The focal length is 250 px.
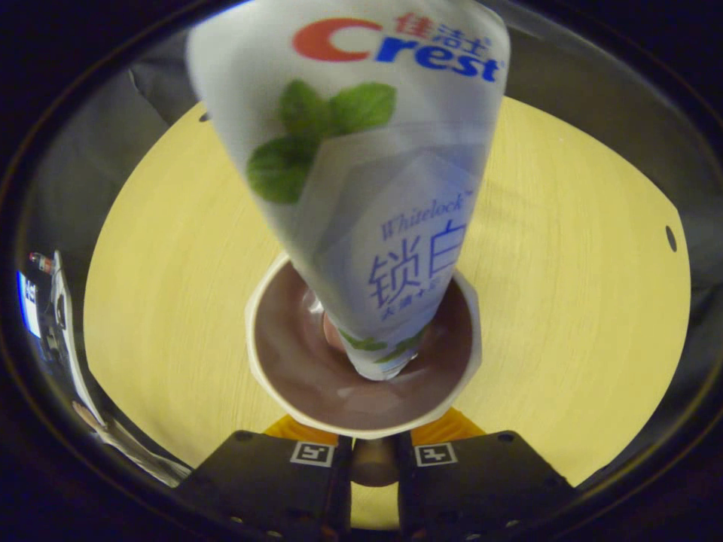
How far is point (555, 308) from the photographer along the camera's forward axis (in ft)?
0.625

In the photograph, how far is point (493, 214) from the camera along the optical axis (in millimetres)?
220

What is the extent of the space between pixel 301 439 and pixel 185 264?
0.877 feet

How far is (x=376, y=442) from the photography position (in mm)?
74

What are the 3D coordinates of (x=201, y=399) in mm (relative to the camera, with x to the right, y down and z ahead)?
(-195, 170, 204)

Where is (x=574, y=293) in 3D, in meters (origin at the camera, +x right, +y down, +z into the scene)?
(0.232, 0.026, 0.190)

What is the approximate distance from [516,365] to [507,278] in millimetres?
98

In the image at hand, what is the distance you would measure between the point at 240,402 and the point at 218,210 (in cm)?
24.9

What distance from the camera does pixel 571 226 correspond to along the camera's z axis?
20.7 centimetres

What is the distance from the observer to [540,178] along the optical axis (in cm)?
22.4

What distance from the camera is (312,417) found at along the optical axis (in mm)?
74

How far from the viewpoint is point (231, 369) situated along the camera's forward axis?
0.686 feet

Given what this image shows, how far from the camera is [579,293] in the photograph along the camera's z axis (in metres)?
0.189

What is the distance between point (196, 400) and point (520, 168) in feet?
1.686

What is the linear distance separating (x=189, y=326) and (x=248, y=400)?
0.381ft

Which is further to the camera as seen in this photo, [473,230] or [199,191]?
[199,191]

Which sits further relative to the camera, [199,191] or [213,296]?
[199,191]

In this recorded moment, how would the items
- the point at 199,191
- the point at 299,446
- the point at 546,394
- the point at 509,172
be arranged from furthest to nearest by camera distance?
the point at 199,191
the point at 509,172
the point at 546,394
the point at 299,446

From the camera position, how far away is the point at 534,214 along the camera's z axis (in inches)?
8.48

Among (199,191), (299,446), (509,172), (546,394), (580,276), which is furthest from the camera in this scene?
(199,191)

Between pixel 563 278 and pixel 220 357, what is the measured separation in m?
0.382

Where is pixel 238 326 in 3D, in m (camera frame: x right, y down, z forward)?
(-0.125, 0.062, 0.218)

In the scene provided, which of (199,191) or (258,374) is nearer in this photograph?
(258,374)
